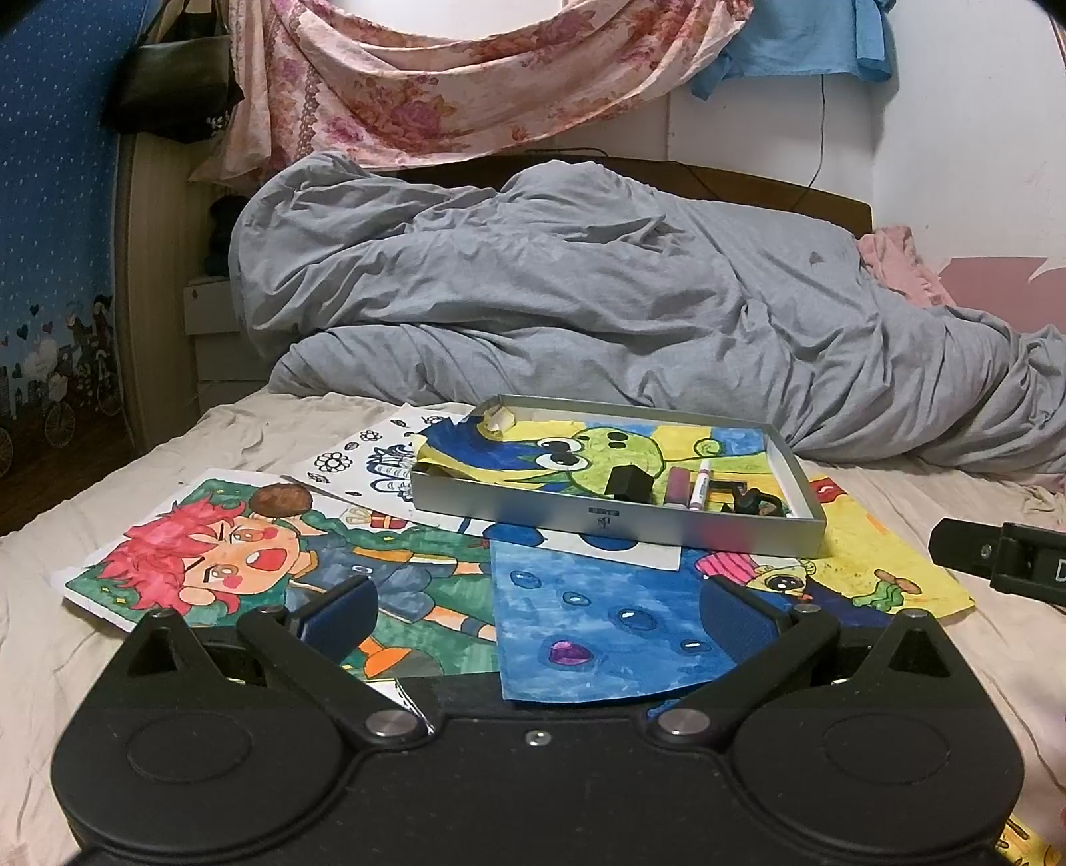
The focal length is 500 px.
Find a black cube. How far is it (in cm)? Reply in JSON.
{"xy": [626, 482], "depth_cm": 42.1}
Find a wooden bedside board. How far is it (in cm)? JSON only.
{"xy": [153, 280], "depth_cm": 87.9}
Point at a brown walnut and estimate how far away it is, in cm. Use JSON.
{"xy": [282, 499], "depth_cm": 41.6}
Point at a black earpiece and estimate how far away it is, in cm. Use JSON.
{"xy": [751, 499], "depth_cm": 39.6}
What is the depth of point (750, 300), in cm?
69.9
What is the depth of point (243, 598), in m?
0.281
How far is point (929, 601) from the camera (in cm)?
28.3
